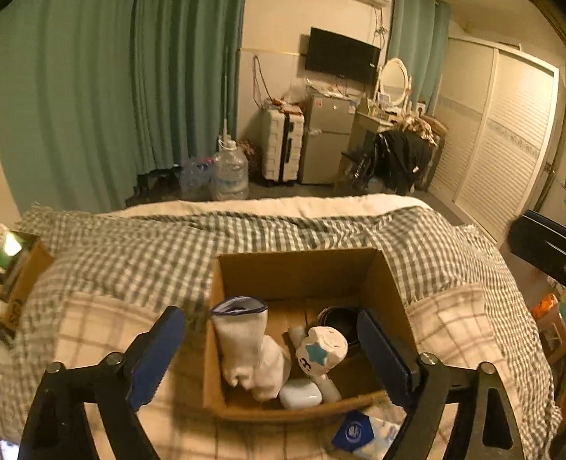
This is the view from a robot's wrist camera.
Could you estimate how far the white sock @ (245, 342) is from the camera? Use centimetres. A rough figure will do.
roughly 22 cm
I'm trying to figure out if the open cardboard box @ (299, 268) or the pale blue Huawei earbud case @ (300, 393) is closer to the camera. Which?
the pale blue Huawei earbud case
depth from camera for the blue star @ (321, 352)
Use centimetres. A rough figure will do.
roughly 22 cm
what depth is the black round container @ (338, 321) at
Use centimetres. A rough figure will do.
roughly 29 cm
What is the Euclidean distance between the open cardboard box @ (299, 268) and the blue star @ (321, 352)? Use centimetres. A rough figure will do.
roughly 12 cm
How far off is the surface at (422, 182) from whoever took this picture? Use centimetres. A rough figure will do.
roughly 232 cm
